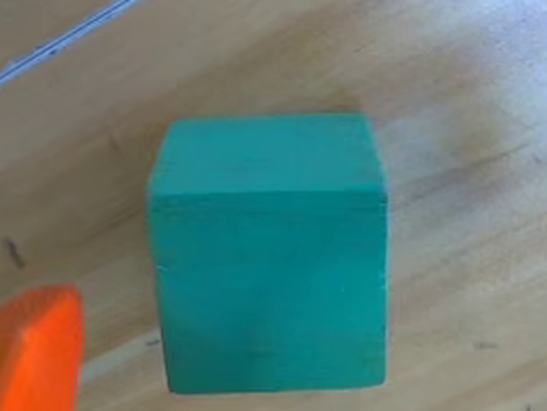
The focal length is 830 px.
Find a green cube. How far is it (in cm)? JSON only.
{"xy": [267, 204], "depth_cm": 13.5}
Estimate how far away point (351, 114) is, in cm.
16.7
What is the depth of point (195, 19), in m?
0.161
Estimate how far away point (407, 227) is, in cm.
18.2
